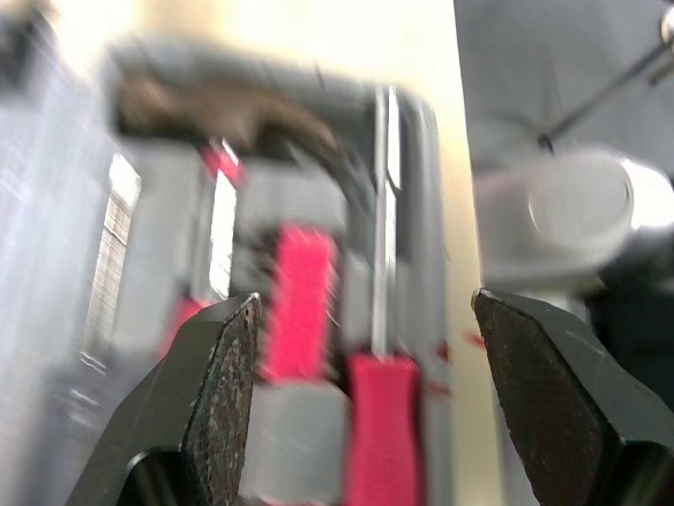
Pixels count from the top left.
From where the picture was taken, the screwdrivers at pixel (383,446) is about 13.0 centimeters away.
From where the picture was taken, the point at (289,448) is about 12.3 centimeters away.
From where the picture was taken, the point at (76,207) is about 13.1 centimeters away.
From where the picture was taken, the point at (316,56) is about 19.4 centimeters away.
